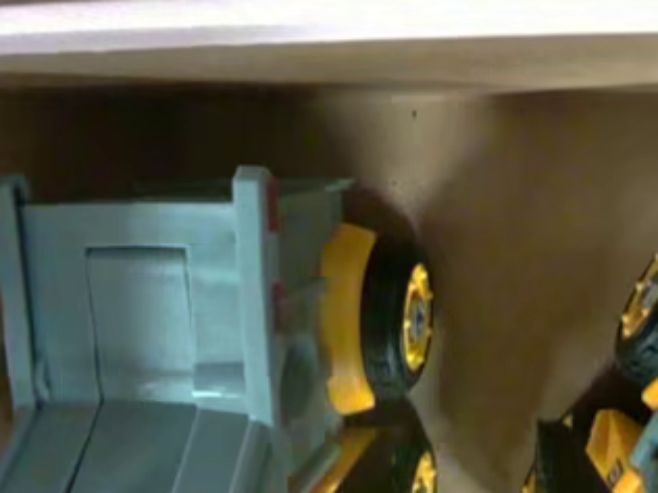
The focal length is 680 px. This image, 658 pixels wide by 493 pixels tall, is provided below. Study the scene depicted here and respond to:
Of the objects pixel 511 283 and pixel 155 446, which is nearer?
pixel 155 446

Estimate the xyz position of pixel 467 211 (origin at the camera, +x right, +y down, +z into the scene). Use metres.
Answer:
(0.032, -0.008, 0.153)

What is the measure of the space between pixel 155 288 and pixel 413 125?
73 mm

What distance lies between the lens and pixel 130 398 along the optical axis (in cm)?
11.4

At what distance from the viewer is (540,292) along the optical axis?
150mm

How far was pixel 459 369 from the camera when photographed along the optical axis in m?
0.160

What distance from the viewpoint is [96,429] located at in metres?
0.113

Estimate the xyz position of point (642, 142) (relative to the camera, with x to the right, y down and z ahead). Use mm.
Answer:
(68, -22, 136)

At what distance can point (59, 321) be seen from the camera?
116mm

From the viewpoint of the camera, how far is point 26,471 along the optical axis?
11.3 centimetres

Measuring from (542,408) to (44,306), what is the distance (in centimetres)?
10.5

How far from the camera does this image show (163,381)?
0.111 meters

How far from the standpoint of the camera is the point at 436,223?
0.512ft

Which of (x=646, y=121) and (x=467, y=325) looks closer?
(x=646, y=121)

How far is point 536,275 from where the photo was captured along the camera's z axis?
150 millimetres

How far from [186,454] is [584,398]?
0.091 m

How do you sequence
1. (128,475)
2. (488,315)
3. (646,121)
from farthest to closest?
(488,315) → (646,121) → (128,475)

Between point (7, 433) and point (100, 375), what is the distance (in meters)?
0.024

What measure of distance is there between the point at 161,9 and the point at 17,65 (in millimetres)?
36

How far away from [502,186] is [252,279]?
7.2 cm

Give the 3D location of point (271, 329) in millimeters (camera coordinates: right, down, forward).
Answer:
(-8, 12, 103)

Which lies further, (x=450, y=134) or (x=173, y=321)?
(x=450, y=134)

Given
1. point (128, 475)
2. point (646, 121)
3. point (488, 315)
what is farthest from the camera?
point (488, 315)
